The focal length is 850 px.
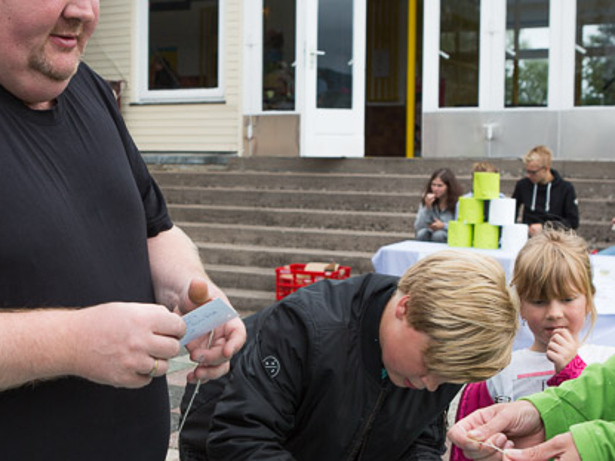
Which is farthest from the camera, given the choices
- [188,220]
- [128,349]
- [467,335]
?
[188,220]

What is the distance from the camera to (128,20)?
12462mm

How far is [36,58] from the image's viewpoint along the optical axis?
1557 millimetres

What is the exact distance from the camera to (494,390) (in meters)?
3.21

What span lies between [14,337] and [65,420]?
32 centimetres

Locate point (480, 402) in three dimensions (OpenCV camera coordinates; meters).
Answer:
(0.63, 0.63, 3.13)

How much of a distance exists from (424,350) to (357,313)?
25cm

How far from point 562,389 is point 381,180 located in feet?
27.4

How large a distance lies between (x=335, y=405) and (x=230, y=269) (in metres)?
7.25

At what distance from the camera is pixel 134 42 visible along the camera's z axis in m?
12.4

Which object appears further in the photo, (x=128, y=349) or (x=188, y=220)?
(x=188, y=220)

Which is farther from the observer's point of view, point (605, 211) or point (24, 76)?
point (605, 211)

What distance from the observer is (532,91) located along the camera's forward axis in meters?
10.4

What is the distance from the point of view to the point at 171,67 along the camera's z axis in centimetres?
1255

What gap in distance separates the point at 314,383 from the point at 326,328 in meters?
0.15

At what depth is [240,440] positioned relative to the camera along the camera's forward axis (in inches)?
82.1

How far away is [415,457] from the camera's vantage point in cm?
231

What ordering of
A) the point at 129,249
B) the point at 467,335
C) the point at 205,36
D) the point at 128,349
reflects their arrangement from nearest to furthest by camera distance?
the point at 128,349 → the point at 129,249 → the point at 467,335 → the point at 205,36

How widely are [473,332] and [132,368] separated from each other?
1.00 m

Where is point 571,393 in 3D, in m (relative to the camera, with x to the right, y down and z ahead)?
(0.57, 0.35, 1.86)

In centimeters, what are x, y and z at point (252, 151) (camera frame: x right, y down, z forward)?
(-74, -106, 1156)

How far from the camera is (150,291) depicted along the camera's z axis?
74.0 inches

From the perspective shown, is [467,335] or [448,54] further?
[448,54]
